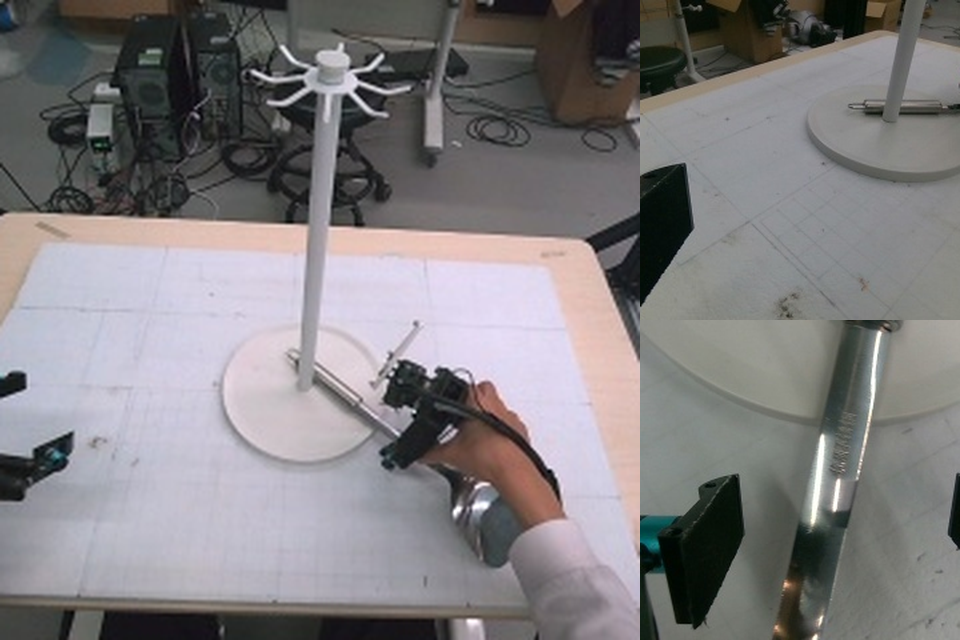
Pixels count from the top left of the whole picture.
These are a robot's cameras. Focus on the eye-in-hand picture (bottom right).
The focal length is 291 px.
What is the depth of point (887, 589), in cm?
12.0
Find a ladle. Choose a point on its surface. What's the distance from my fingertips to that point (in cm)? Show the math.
Where the fingertips would meet: pixel (838, 496), depth ≈ 11.2 cm
Ladle: pixel (836, 474), depth ≈ 10.1 cm
Ahead = object depth - fingertip depth = 10.1 - 11.2 = -1.1 cm
Right of the fingertips ≈ -0.2 cm
Down from the fingertips ≈ -0.9 cm
Total distance = sqrt(ahead^2 + right^2 + down^2) = sqrt((-1.1)^2 + (-0.2)^2 + (-0.9)^2) = 1.4 cm
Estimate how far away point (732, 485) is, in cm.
8.6
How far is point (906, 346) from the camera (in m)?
0.10
